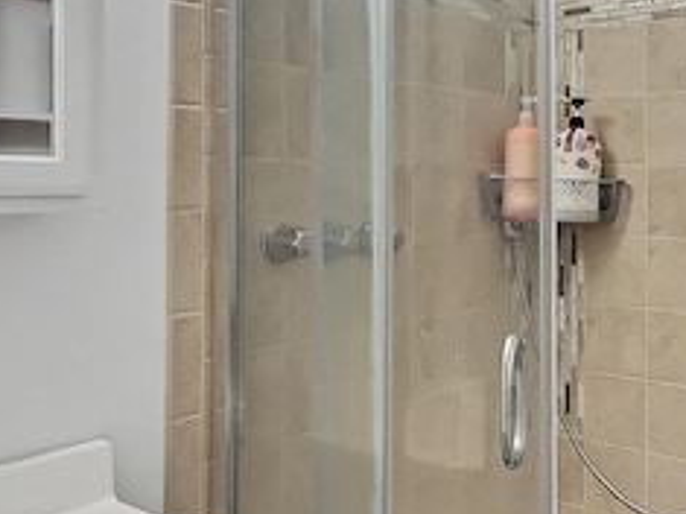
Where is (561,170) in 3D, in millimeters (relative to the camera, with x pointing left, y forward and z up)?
(-492, 1951, 193)

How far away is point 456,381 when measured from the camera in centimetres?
125

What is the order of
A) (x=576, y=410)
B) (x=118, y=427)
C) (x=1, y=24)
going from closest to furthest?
1. (x=1, y=24)
2. (x=118, y=427)
3. (x=576, y=410)

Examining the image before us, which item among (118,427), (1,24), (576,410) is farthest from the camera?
(576,410)

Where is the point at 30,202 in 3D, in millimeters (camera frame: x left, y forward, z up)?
(372, 1217, 71)

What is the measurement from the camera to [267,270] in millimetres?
1470

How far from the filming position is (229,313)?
1.54 m

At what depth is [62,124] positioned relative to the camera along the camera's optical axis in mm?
1227

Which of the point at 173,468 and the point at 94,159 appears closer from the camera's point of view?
the point at 94,159

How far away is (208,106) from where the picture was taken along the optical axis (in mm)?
1499

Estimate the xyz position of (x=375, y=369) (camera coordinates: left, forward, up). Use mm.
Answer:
(-53, 1301, -157)

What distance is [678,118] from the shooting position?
1.88 meters

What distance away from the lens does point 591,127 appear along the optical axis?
6.63 ft

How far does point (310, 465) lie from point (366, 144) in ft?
1.64

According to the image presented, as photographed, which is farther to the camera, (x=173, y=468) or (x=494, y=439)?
(x=173, y=468)

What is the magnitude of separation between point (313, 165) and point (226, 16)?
0.31 metres

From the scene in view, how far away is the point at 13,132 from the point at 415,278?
0.53 metres

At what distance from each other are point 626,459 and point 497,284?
101cm

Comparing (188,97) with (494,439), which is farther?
(188,97)

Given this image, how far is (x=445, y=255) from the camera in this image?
1.25m

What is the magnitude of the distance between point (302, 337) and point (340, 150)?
11.7 inches

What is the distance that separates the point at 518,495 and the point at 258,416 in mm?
467

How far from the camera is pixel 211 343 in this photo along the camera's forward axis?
1.54 metres
